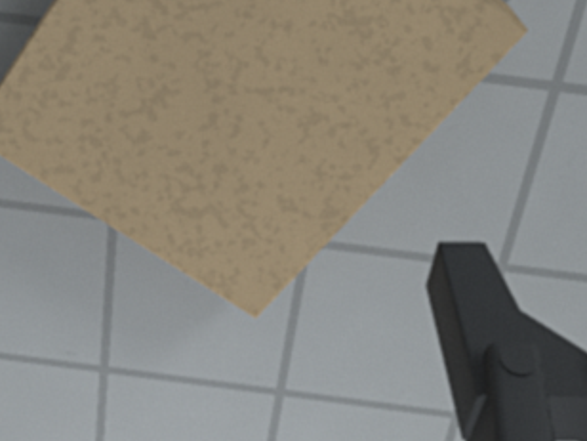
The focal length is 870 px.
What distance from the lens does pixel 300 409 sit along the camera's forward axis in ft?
0.92

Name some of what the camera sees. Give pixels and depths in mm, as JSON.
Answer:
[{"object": "box", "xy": [242, 54], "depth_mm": 199}]

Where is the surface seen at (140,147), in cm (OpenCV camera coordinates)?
(-3.8, -1.8, 21.1)

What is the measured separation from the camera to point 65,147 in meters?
0.21

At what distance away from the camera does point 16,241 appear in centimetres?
24.9

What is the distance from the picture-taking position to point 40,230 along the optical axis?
0.25m

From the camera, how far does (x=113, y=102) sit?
0.672 ft

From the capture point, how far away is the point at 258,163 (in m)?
0.21

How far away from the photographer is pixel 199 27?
0.20 meters

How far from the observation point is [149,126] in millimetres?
208
